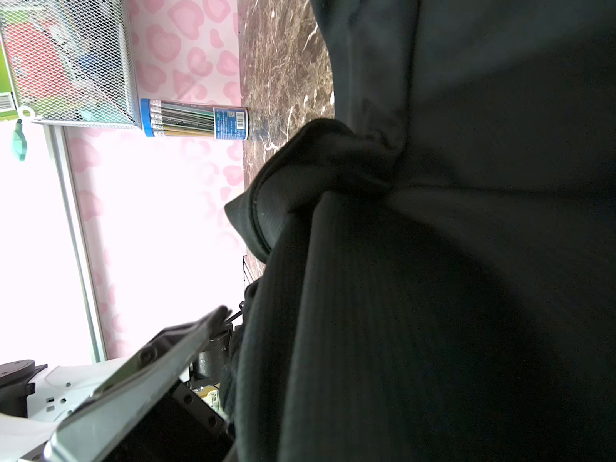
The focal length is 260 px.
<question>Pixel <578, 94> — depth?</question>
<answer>0.074 meters.</answer>
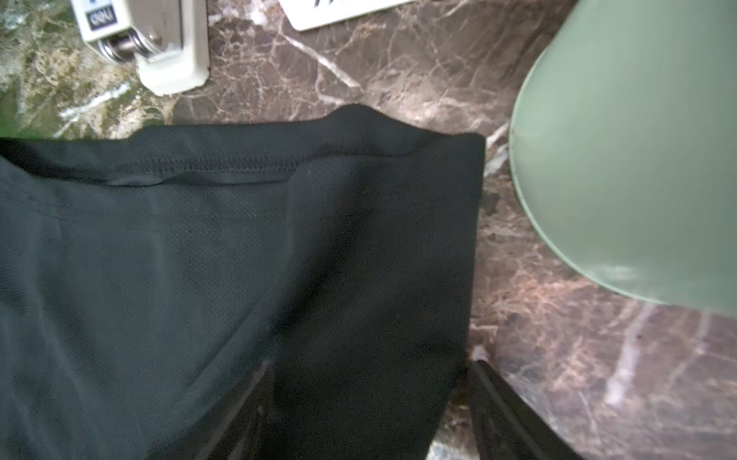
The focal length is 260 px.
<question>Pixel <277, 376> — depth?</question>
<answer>0.106 meters.</answer>
